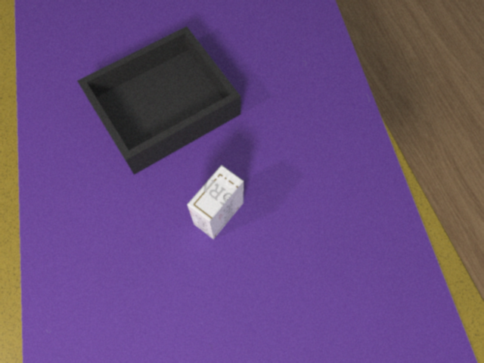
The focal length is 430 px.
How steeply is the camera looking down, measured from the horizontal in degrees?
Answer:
68
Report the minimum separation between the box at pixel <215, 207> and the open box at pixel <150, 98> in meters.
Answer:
0.05
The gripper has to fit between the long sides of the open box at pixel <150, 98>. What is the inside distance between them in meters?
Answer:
0.08
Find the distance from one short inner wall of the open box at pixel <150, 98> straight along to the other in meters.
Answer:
0.10
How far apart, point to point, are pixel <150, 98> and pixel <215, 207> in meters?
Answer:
0.14
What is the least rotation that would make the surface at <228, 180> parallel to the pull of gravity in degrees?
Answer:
90
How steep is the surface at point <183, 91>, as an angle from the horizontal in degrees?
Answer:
0
